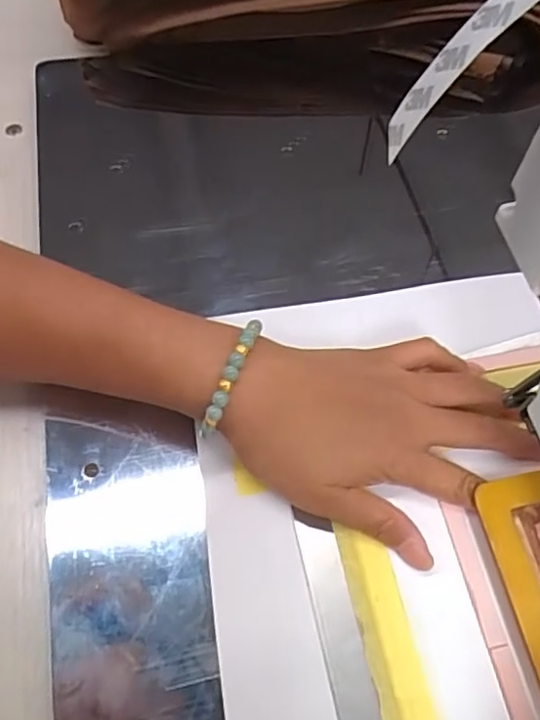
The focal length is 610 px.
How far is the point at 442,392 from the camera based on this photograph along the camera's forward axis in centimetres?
32.4

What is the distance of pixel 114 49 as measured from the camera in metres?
0.483

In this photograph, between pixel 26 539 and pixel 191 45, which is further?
pixel 191 45

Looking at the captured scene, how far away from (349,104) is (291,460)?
1.191 ft

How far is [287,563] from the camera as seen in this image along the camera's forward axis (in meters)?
0.312

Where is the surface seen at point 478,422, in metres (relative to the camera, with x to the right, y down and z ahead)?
(0.109, 0.032, 0.317)

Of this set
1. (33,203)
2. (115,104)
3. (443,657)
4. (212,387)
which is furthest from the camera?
(115,104)

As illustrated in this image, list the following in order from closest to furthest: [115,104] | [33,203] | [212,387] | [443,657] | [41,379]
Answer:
[212,387], [41,379], [443,657], [33,203], [115,104]

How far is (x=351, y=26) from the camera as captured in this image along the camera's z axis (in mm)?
460

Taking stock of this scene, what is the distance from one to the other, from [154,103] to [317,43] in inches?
5.81

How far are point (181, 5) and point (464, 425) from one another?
1.171 ft

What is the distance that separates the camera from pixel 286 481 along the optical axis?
29.8cm

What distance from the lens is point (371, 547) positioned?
1.010ft

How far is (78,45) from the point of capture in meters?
0.499

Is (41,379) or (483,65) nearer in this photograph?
(41,379)

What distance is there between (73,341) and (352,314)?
0.165 m

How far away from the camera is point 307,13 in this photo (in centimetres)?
45.1

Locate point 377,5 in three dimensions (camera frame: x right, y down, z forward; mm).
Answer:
(82, -270, 448)

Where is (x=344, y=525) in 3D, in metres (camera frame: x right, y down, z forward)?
(0.037, 0.081, 0.308)

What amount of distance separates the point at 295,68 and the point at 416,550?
0.383 meters

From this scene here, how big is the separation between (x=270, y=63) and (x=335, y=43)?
0.054 metres

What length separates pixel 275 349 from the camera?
32.1 centimetres
